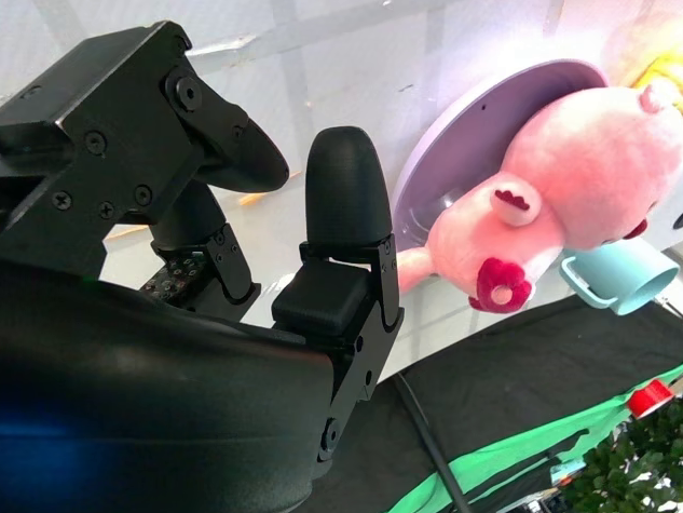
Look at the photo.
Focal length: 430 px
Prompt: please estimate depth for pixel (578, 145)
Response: 10 inches.

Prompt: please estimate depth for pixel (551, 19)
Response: 11 inches.

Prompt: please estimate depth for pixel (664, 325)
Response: 36 inches.

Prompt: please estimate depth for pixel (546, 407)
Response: 33 inches.

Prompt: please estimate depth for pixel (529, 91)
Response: 11 inches.

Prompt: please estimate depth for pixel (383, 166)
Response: 12 inches.

